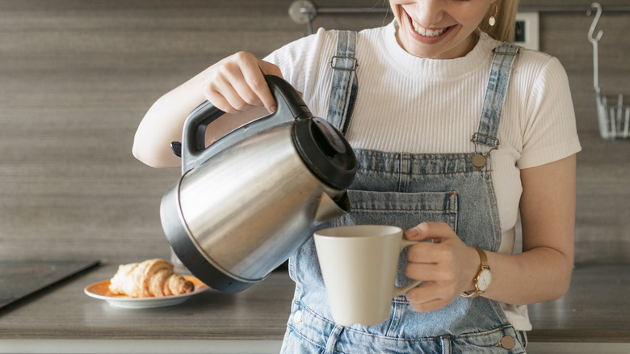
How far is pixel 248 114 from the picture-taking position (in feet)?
2.90

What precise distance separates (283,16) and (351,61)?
74cm

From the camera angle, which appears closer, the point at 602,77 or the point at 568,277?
the point at 568,277

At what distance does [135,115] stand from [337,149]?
1139 millimetres

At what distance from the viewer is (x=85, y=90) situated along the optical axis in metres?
1.65

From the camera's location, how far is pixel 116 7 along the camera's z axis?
63.8 inches

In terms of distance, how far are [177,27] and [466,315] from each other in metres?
1.12

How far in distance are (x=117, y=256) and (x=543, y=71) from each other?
1.24m

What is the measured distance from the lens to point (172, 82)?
163cm

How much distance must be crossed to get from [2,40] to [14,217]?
48cm

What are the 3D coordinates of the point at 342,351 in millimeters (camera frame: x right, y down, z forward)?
(39, 252, 879)

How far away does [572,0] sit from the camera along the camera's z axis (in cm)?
153

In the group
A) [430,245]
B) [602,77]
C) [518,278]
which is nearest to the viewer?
[430,245]

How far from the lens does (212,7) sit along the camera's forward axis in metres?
1.60

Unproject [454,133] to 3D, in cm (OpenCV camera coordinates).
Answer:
(20, -6, 89)

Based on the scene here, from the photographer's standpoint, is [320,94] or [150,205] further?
[150,205]

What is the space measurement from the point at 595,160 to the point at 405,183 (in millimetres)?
900

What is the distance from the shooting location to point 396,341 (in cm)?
86

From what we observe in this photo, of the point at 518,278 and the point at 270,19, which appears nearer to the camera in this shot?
the point at 518,278

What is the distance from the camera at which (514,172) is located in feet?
2.90

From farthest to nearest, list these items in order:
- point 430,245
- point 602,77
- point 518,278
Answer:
point 602,77 > point 518,278 > point 430,245

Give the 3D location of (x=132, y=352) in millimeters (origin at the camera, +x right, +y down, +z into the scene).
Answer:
(-338, 326, 1129)

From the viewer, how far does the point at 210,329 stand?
43.5 inches
